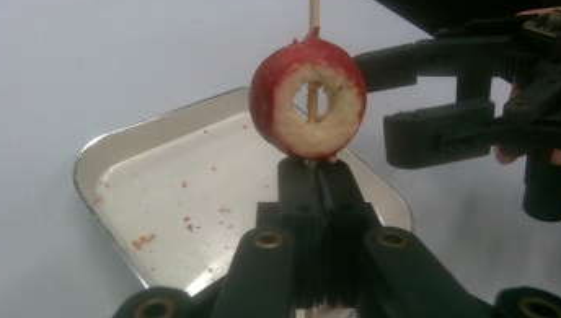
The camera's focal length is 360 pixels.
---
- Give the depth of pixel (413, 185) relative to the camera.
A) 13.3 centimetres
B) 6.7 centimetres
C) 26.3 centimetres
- C
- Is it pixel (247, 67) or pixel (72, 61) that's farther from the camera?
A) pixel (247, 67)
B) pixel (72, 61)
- A
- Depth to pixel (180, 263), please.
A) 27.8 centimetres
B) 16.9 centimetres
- B
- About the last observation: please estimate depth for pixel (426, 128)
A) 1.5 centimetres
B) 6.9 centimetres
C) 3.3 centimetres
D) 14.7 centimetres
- D
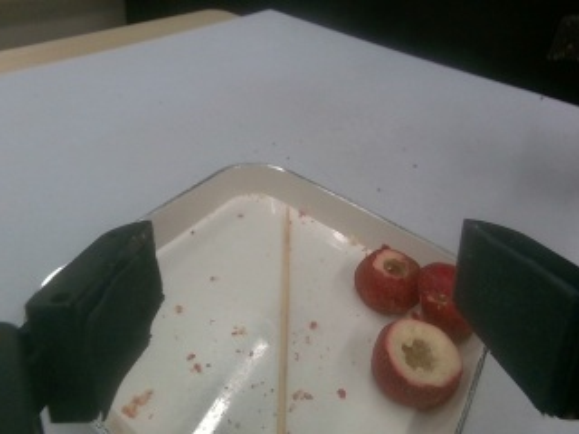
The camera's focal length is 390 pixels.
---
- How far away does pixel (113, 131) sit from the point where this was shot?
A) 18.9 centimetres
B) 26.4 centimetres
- B
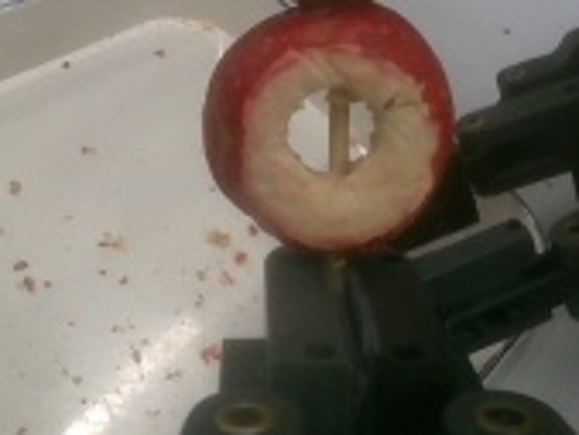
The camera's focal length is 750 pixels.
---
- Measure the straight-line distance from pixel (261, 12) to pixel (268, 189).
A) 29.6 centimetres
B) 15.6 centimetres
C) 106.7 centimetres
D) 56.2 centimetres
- B
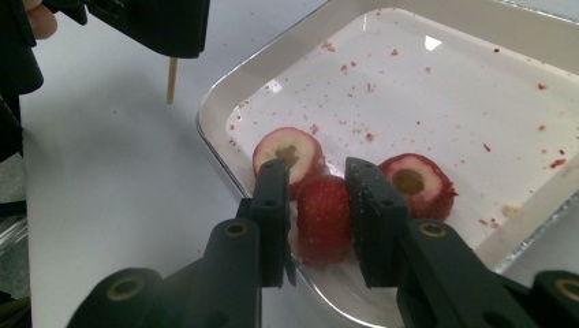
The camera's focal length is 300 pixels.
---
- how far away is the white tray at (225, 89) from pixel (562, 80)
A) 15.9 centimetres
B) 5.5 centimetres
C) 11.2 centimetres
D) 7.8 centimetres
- A
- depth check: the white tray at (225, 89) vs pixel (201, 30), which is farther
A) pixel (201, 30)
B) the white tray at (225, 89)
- B
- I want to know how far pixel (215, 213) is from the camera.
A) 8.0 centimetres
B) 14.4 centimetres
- B
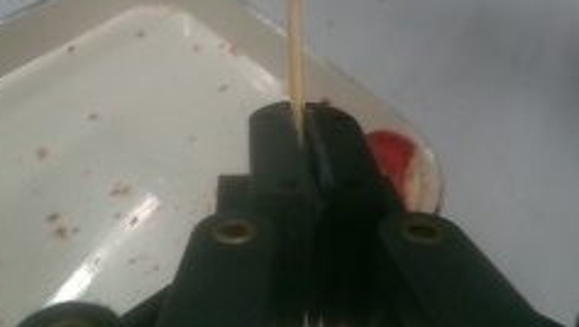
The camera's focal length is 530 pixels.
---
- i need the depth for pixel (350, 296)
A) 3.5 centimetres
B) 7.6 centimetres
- B
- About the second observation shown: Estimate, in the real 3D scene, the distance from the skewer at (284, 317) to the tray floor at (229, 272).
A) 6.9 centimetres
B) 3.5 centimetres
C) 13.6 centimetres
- B
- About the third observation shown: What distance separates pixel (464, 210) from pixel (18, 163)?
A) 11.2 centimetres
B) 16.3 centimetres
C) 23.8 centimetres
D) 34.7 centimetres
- A
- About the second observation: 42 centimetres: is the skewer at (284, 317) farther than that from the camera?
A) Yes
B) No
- B
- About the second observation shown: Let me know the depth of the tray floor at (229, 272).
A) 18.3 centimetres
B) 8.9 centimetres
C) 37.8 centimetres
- A
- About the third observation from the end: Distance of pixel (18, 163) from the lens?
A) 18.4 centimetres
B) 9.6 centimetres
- A
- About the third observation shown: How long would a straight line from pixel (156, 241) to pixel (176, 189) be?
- 1.8 centimetres.
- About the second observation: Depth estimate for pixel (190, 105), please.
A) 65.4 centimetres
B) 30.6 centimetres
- B
